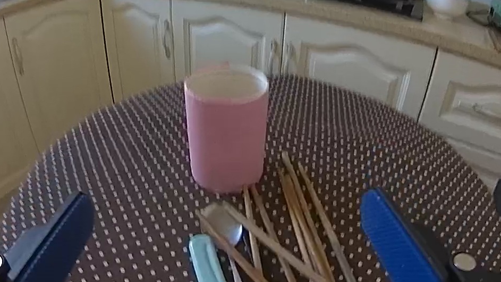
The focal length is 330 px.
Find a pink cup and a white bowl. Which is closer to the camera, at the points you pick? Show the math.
Pink cup: at (227, 133), depth ≈ 29.3 cm
White bowl: at (446, 0), depth ≈ 71.2 cm
Comparison: 29.3 < 71.2
Closer to the camera: pink cup
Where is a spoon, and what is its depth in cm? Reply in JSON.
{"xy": [227, 226], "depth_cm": 28.0}
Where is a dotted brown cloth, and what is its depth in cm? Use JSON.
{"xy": [128, 181], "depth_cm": 33.6}
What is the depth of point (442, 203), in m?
0.294
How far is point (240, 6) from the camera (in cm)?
89.7
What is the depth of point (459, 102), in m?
0.649
